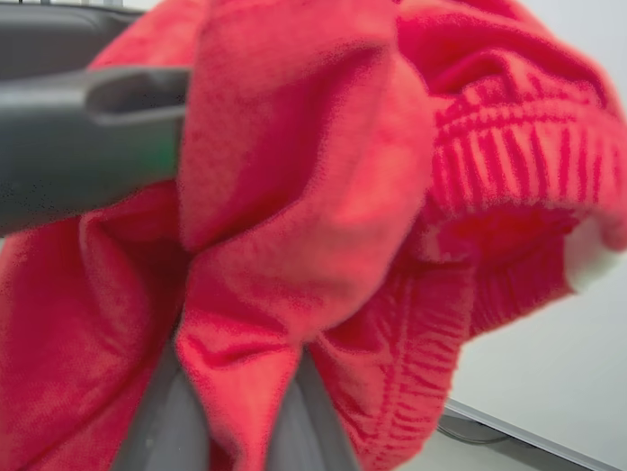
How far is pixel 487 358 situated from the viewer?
0.688 meters

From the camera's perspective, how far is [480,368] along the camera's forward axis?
69.7 centimetres

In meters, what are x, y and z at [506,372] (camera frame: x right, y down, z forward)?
(0.275, 0.198, 0.683)

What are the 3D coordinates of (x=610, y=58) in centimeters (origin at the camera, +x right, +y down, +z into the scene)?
(30.9, -18.7, 51.1)

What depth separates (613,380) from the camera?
2.066 ft

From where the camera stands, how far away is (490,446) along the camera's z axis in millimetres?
768

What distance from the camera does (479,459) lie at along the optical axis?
2.430 ft

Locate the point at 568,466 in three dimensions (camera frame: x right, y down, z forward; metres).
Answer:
(0.409, 0.373, 0.765)

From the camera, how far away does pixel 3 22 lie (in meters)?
0.074

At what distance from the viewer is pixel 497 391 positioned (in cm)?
70.0

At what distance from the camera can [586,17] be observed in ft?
1.656

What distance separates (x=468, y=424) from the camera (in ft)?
2.589
